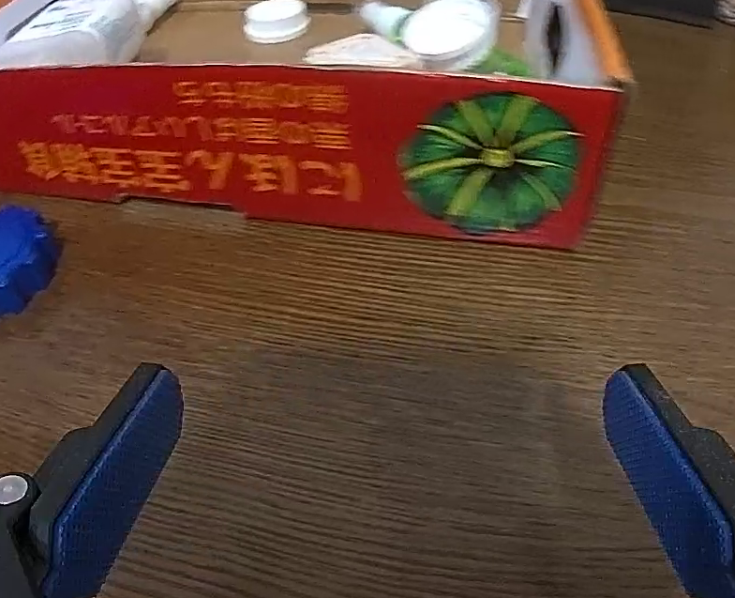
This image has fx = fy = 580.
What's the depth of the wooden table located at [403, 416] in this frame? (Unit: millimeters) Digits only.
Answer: 164
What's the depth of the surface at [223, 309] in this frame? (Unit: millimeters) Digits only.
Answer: 192
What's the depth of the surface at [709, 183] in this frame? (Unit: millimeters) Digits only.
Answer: 228
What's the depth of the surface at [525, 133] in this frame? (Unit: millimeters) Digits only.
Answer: 167
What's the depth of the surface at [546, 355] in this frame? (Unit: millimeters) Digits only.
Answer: 175
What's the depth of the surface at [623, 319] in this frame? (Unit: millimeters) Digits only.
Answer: 182
